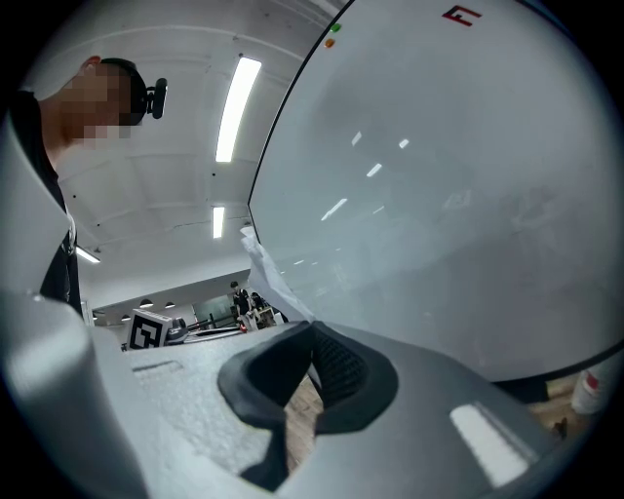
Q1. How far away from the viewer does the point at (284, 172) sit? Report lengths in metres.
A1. About 0.475 metres.

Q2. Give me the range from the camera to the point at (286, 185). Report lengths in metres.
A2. About 0.480 metres.

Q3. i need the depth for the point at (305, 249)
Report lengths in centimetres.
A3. About 46.1 centimetres.

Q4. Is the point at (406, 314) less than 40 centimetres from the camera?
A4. Yes.

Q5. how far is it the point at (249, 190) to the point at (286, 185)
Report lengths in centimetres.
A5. About 335.7 centimetres.

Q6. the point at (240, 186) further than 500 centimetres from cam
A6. No.

